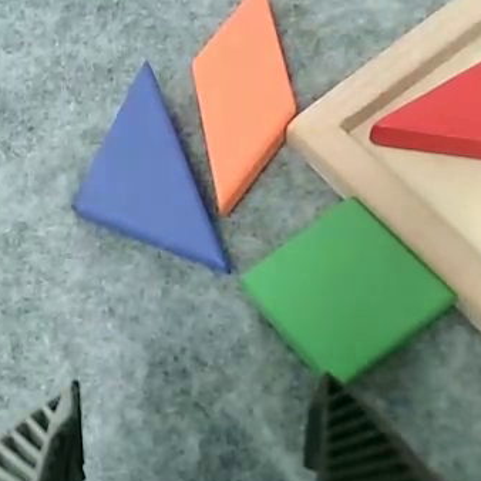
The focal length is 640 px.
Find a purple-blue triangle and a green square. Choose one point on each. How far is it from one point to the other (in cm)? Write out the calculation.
Purple-blue triangle: pixel (140, 189), depth ~ 17.3 cm
Green square: pixel (345, 292), depth ~ 15.3 cm
Offset in the image plane ~ 5.6 cm
Depth offset = 17.3 - 15.3 = 2.0 cm
Distance = sqrt(offset in the image plane**2 + depth offset**2) = sqrt(5.6**2 + 2.0**2) = 5.9 cm
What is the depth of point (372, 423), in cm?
10.8
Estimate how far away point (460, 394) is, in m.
0.150
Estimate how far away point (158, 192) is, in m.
0.171
